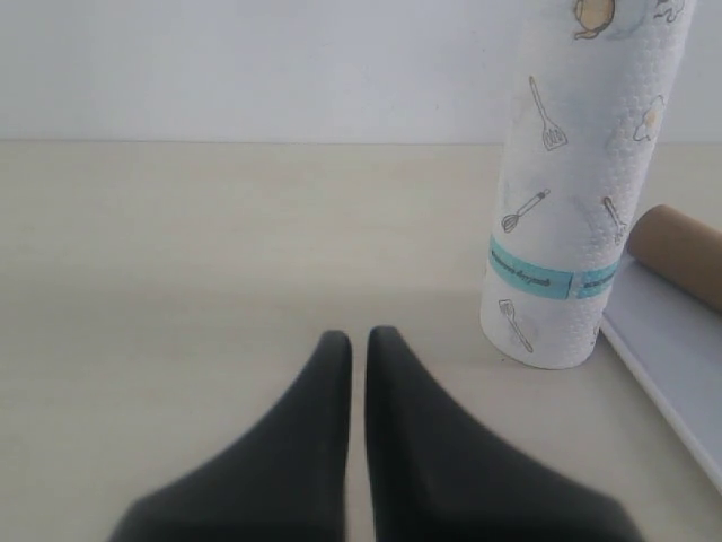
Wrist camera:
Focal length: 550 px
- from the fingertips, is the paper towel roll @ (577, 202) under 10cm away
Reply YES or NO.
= NO
